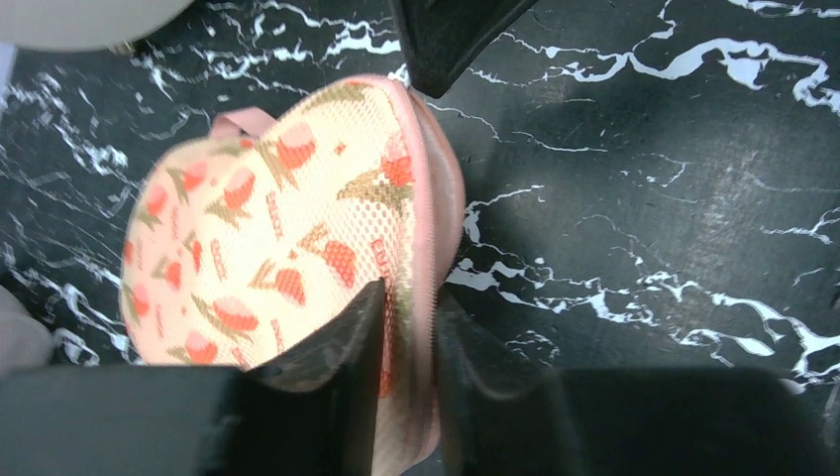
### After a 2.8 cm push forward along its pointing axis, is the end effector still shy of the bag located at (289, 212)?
yes

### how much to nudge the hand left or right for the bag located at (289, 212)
left: 5.0 cm

